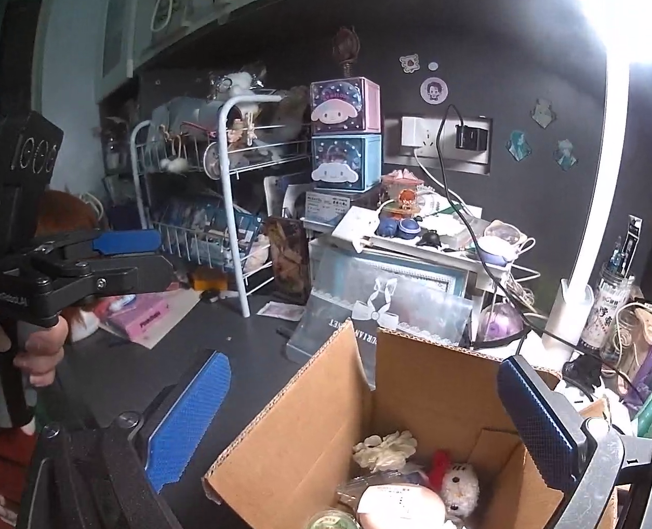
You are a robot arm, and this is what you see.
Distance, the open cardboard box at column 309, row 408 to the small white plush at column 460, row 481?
Roughly 155 mm.
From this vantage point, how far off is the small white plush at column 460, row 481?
Roughly 207 mm.
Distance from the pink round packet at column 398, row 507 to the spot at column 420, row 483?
Roughly 40 mm.
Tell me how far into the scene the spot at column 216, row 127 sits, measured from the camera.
Roughly 419 mm.
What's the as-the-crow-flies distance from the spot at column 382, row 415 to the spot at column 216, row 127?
Roughly 424 mm.
